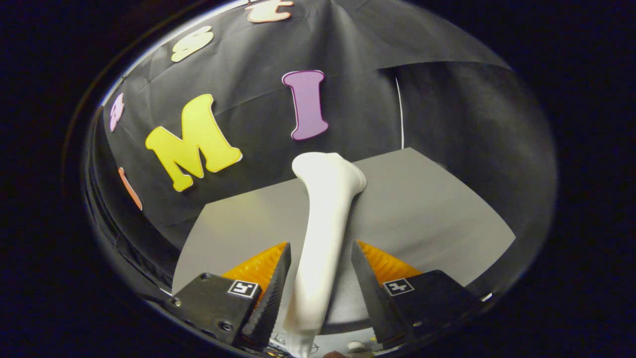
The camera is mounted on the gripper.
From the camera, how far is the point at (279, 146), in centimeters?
about 56.7 cm

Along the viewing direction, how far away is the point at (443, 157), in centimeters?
about 38.7 cm

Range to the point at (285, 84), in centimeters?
about 43.6 cm

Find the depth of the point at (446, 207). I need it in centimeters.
about 16.4 cm

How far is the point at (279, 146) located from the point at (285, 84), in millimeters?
about 266 mm

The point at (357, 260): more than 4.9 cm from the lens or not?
yes

